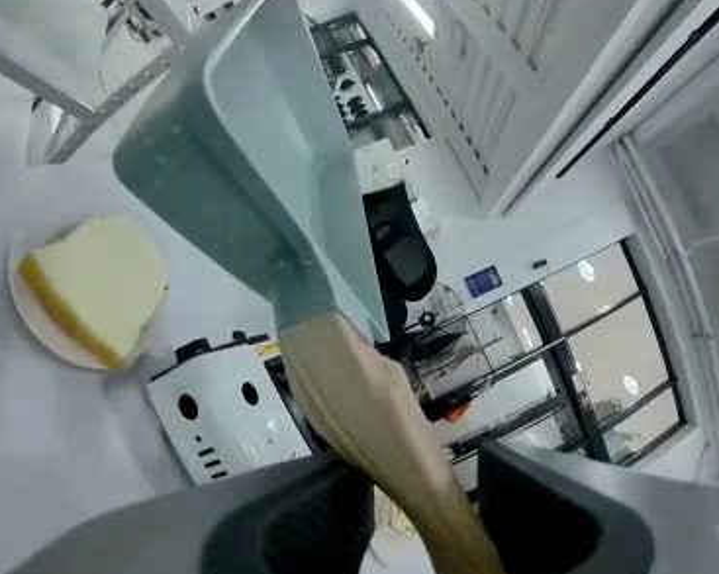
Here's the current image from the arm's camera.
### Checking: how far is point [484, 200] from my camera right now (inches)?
roughly 132.9 inches

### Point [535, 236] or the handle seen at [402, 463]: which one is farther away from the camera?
point [535, 236]

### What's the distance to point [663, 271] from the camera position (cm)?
roughly 290.5 centimetres

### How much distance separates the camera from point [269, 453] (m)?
roughly 0.235 metres

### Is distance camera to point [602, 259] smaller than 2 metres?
no

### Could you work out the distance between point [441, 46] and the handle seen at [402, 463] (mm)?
roughly 4135 millimetres

